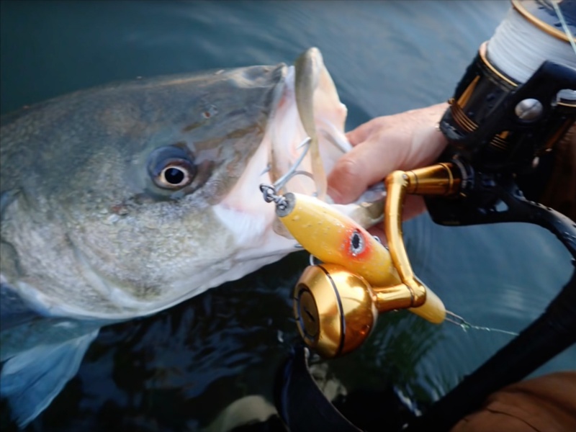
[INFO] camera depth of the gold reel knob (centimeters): 34.1
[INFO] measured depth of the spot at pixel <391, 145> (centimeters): 48.3
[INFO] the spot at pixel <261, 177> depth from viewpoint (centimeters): 43.6
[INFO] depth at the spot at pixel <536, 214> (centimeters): 38.8
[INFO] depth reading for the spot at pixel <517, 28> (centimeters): 39.9
